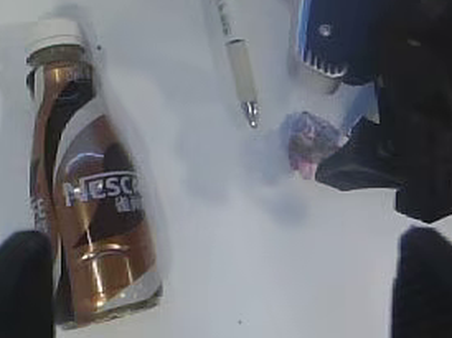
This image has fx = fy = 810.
Checking: how far is the bottle near [86, 198] from my camera right now (cm)? Round it. -> 41 cm
Not the length, the width: how wide is the bottle near [86, 198] (cm)? Round it. -> 5 cm
What's the physical length of the bottle near [86, 198] (cm)? Round it. -> 17 cm
